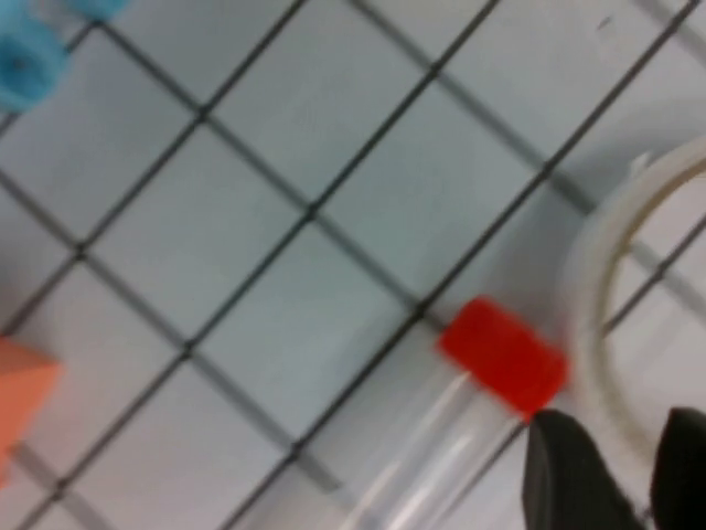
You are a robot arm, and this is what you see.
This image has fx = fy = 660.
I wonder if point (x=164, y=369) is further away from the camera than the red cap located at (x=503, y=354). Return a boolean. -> true
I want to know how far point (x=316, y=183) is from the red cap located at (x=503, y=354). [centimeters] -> I'd say 6.6 cm.
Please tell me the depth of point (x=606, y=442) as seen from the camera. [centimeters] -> About 15.6 cm.
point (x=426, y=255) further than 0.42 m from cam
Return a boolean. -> false
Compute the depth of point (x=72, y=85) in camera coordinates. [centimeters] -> The depth is 18.0 cm.
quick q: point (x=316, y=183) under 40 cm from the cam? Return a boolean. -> true
